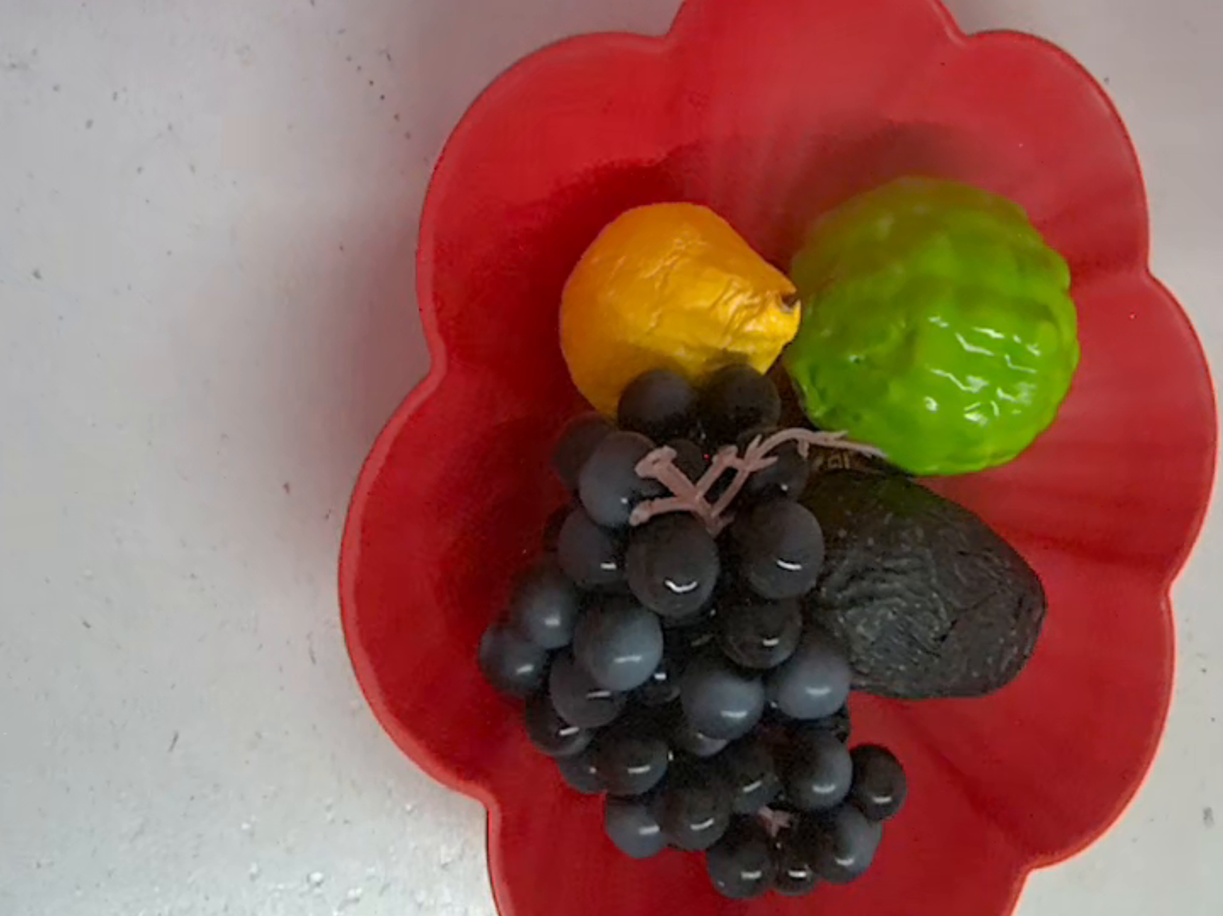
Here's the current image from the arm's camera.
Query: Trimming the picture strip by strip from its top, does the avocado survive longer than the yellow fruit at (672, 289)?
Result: Yes
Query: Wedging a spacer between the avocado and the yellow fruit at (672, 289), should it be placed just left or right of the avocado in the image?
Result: Left
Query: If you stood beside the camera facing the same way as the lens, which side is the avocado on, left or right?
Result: Right
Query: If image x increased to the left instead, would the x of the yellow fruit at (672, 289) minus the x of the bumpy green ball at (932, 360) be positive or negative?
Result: Positive
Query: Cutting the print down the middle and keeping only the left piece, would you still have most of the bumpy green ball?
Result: No
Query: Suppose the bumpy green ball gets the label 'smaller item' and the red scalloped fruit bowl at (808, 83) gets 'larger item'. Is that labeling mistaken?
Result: No
